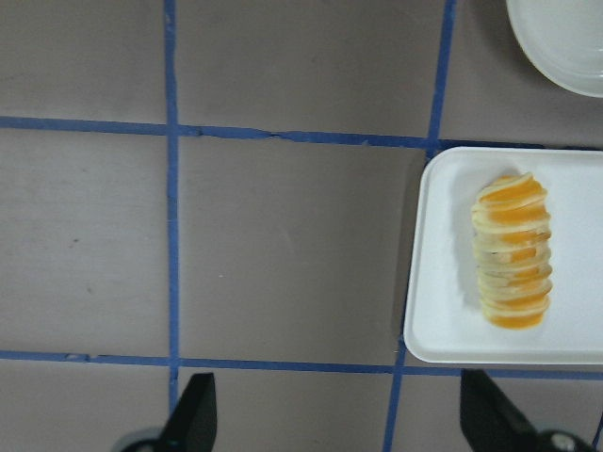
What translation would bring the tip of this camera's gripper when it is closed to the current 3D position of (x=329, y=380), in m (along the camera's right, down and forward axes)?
(0.016, 0.110, 0.314)

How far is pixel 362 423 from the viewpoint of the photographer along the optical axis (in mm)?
491

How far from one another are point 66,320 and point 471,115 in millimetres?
446

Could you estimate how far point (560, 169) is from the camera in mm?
413

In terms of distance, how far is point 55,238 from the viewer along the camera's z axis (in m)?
0.424

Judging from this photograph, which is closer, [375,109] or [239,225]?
[375,109]

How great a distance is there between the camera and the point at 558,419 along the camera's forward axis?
49.6 cm

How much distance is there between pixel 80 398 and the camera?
0.474 meters

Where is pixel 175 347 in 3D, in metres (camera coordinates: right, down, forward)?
(-0.134, 0.127, 0.459)

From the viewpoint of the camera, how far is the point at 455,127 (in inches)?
15.86

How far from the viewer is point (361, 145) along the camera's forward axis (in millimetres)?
406

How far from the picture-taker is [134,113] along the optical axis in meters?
0.393

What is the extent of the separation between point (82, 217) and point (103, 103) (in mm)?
110

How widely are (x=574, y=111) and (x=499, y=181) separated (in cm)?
9.6

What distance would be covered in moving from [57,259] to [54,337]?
0.088 metres

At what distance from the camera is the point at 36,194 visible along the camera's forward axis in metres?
0.411

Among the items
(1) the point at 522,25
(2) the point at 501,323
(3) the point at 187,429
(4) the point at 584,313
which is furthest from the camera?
(4) the point at 584,313

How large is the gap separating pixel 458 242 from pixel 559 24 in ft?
0.688

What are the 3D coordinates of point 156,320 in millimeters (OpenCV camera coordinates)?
(-151, 97, 450)

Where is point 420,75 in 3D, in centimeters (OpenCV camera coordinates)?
(10.4, -13.4, 39.0)

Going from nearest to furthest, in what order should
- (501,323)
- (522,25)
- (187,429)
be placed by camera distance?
(187,429) → (522,25) → (501,323)

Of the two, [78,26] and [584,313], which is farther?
[584,313]

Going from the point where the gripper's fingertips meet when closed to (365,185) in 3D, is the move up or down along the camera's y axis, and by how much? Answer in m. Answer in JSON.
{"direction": "up", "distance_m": 0.097}

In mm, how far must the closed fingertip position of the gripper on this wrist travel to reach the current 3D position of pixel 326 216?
272

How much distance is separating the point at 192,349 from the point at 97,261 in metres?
0.132

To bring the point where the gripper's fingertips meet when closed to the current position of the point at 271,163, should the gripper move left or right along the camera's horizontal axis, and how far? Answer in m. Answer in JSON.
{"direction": "left", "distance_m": 0.041}

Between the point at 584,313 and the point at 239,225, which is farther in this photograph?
the point at 584,313
